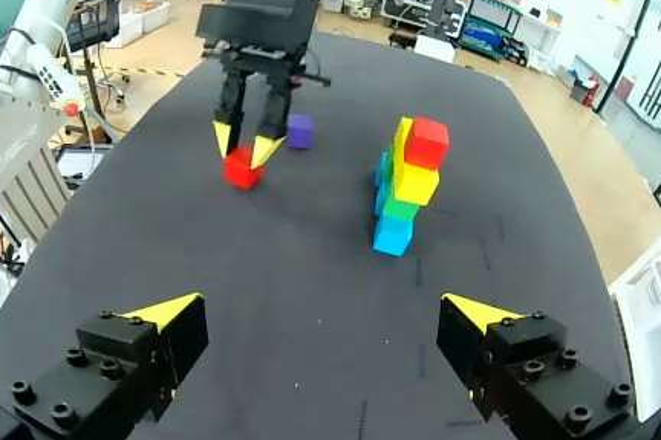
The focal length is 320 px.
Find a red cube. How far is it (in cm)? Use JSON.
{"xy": [427, 142], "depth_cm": 25.0}
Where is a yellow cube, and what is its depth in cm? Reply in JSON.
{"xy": [413, 182], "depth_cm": 26.4}
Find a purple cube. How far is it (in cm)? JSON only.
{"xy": [299, 121], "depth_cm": 38.7}
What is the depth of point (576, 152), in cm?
223.7
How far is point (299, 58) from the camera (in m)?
0.274
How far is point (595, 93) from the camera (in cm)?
327.9
